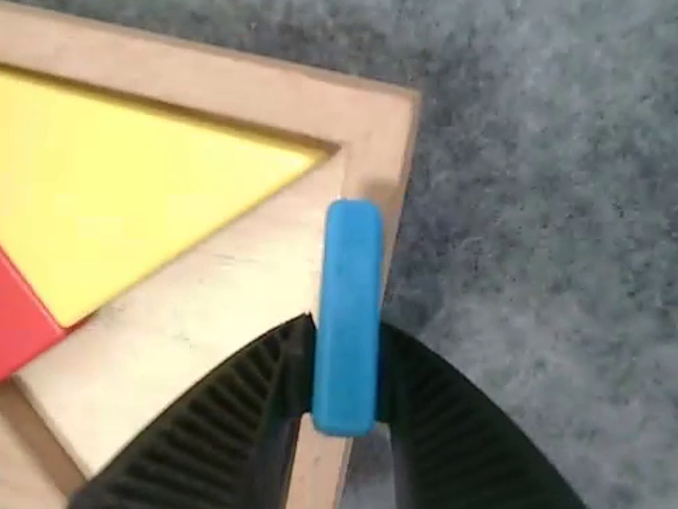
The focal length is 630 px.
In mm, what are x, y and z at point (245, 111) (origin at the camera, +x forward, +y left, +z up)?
(132, 19, 30)

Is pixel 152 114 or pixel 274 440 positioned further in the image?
pixel 152 114

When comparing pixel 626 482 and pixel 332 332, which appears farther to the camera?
pixel 626 482

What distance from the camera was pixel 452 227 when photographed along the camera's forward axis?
6.00 inches

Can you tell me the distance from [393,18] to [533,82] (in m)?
0.034

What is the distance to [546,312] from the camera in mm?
158

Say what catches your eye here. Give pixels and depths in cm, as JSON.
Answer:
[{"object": "yellow triangle", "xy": [104, 183], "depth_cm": 14.1}, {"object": "tray", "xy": [384, 183], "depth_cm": 13.4}]

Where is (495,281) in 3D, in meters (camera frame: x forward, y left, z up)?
(0.156, -0.039, -0.007)

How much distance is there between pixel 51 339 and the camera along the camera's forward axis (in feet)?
0.512

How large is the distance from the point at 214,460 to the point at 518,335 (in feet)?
0.306

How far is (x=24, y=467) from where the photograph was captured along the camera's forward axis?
0.170 metres

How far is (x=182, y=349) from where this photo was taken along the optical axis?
0.162m

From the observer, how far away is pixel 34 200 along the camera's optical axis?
0.475 ft

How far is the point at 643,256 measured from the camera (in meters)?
0.152

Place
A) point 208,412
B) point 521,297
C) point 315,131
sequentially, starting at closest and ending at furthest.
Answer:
1. point 208,412
2. point 315,131
3. point 521,297

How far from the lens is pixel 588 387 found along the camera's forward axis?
0.165 m

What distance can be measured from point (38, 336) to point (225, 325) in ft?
0.140

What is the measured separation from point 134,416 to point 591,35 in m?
0.145
